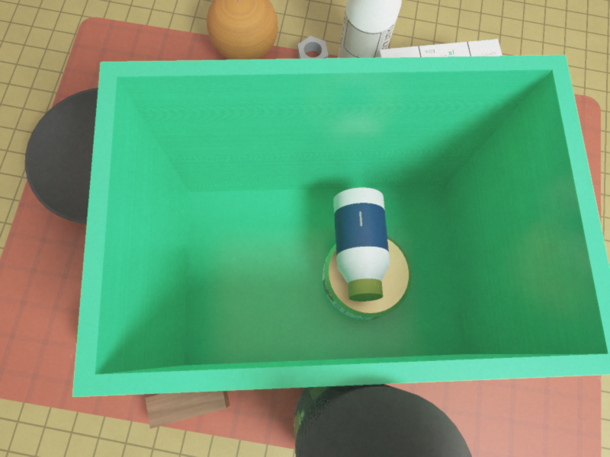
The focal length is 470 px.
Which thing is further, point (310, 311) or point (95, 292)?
point (310, 311)

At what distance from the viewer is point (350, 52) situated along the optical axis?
500 millimetres

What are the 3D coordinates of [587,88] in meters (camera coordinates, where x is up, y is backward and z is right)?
(0.165, -0.558, 0.334)

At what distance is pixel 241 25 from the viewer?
48.7 centimetres

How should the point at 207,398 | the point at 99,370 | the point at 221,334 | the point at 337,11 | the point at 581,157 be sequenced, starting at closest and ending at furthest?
the point at 99,370
the point at 581,157
the point at 207,398
the point at 221,334
the point at 337,11

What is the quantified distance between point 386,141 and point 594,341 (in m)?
0.21

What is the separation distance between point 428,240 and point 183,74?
1.013 ft

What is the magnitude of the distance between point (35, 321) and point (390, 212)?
37.7 cm

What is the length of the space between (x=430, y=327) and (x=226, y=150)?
265 mm

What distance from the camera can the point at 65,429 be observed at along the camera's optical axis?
44.6 cm

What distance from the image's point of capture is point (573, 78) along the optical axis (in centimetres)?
56.1

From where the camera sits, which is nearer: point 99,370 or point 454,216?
point 99,370

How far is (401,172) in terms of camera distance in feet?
1.55

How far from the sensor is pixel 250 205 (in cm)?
50.3

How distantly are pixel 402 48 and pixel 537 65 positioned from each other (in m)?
0.20

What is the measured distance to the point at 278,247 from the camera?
1.614 feet

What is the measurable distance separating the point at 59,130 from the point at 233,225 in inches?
8.44

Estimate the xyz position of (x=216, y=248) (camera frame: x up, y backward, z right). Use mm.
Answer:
(-21, -490, -91)

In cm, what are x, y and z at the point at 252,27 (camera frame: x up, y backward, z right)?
(20.9, -49.0, -5.4)

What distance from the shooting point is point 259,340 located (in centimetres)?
46.7

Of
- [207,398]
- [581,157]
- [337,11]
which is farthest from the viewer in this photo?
[337,11]

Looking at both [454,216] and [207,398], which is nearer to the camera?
[207,398]

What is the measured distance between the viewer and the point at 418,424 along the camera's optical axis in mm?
214
